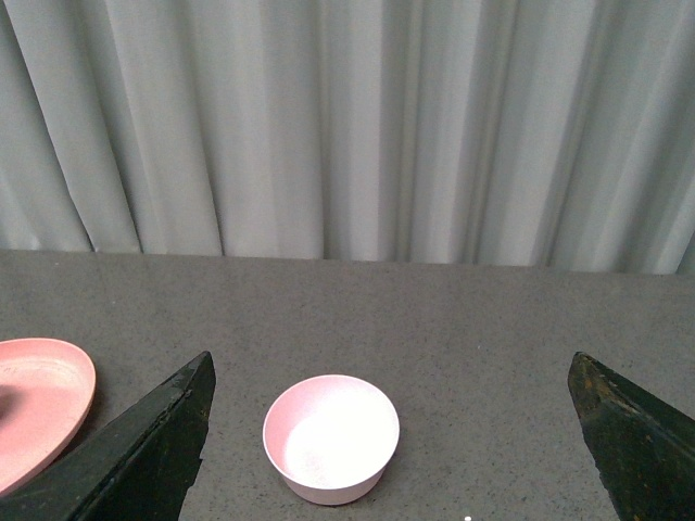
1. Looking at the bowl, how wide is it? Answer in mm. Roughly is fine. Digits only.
124
